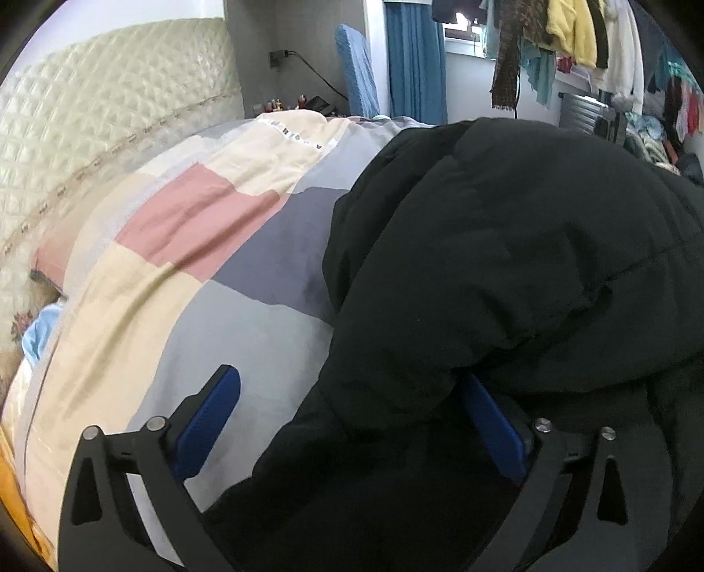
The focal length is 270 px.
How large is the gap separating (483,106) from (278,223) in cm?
204.5

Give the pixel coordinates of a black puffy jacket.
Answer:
(505, 263)

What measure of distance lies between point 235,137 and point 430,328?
0.491 metres

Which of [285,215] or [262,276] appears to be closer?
[262,276]

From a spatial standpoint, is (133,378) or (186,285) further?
(186,285)

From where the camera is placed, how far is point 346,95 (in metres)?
0.982

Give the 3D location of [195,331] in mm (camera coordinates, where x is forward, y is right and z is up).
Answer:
(191, -123, -33)

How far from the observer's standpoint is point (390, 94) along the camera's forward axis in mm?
1469

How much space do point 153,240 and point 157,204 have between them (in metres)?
0.059

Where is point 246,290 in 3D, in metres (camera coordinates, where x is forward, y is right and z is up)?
(0.224, -0.088, -0.001)

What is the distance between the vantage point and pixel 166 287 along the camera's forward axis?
0.740 ft

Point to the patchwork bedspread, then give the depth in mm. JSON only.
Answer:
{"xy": [211, 246], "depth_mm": 278}

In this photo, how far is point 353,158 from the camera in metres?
0.416

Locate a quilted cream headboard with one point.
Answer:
[101,118]

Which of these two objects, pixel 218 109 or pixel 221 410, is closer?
pixel 221 410

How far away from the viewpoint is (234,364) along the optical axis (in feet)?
0.559

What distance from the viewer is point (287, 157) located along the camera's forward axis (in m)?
0.435

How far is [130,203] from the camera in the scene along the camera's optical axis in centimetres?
26.9

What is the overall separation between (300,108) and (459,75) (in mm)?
1293

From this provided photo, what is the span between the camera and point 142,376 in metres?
0.160
